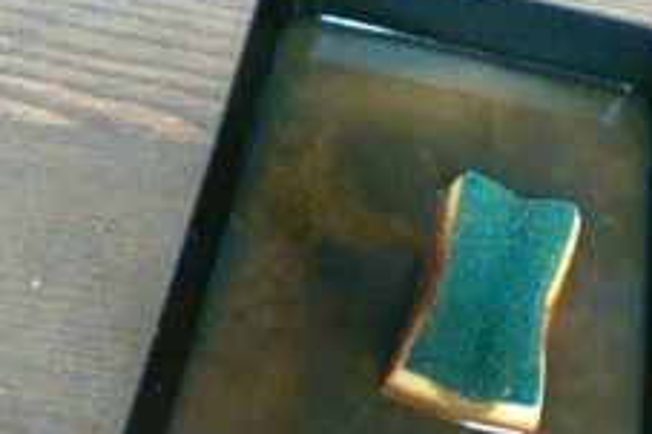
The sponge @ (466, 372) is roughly 1.8 in across.
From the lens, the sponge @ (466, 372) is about 12.8 in away.
